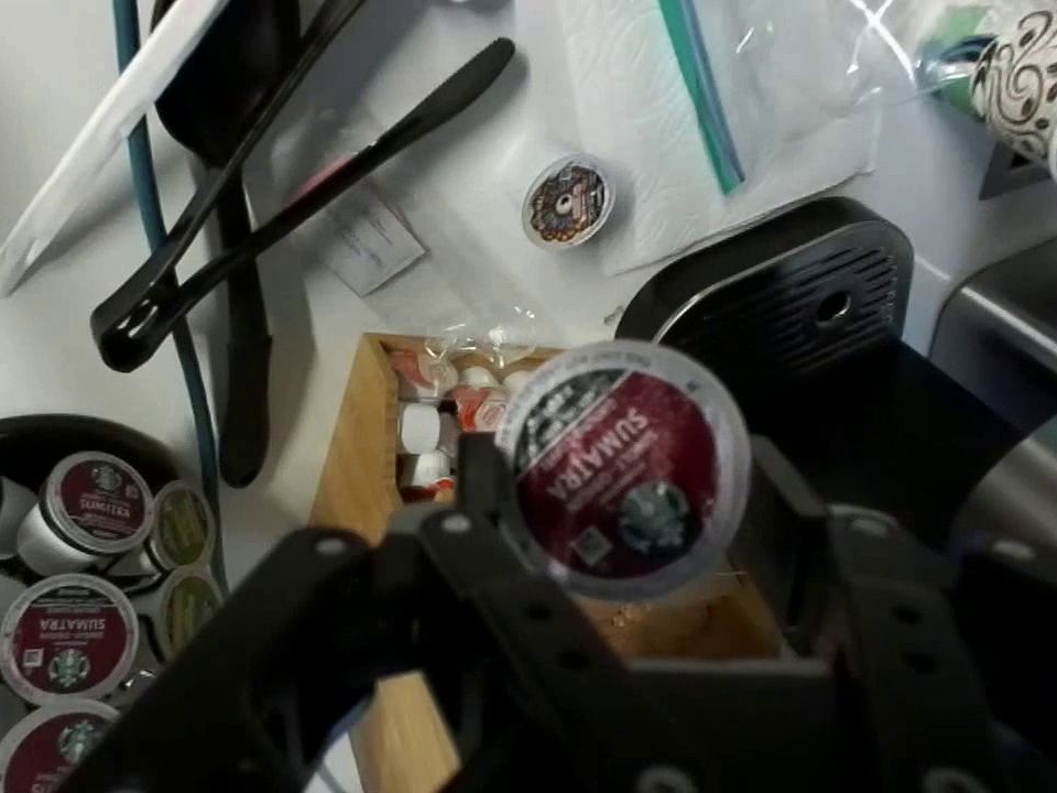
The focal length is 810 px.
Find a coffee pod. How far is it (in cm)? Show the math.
Location: (67, 637)
Edges: (59, 574), (75, 698)
Apparent size = √((75 - 59)² + (698 - 574)²) = 125 px
Actual size ≈ 4.9 cm
Distance = focal length × actual size / apparent size = 810 × 4.9 / 125 = 31.8 cm
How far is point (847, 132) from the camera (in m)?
0.479
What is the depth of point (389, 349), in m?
0.456
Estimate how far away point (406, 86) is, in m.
0.377
